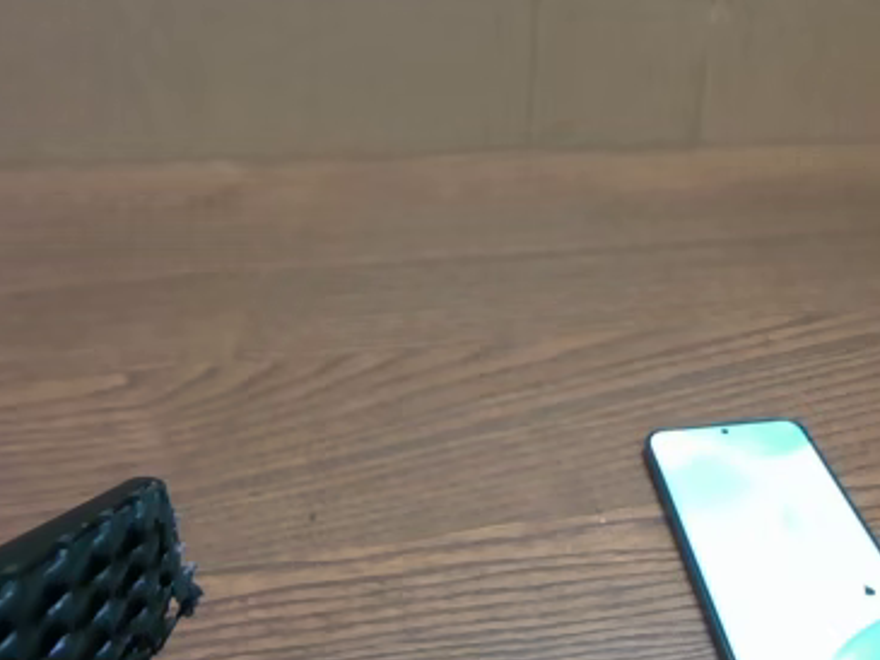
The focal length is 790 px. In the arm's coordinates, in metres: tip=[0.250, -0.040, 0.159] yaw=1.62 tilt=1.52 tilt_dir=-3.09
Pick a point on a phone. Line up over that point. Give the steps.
Phone: pixel (811, 608)
Spot straight below the gripper: below the picture
Gap right in the picture: about 0.104 m
Gap up in the picture: about 0.114 m
Picture right, in the arm's axes = (cos(yaw), sin(yaw)) = (cos(1.62), sin(1.62)) = (-0.049, 0.999)
Picture up, in the arm's axes = (-sin(yaw), cos(yaw)) = (-0.999, -0.049)
Move = gap right * picture right + gap up * picture up = 0.104 * (-0.049, 0.999) + 0.114 * (-0.999, -0.049) = (-0.119, 0.098) m
New position = tip + move = (0.250, -0.040) + (-0.119, 0.098) = (0.131, 0.058) m
Length of the move = sqrt((-0.119)^2 + 0.098^2) = 0.154 m
Lined up before the move (within 0.02 m)? 0.154 >= 0.02, so no
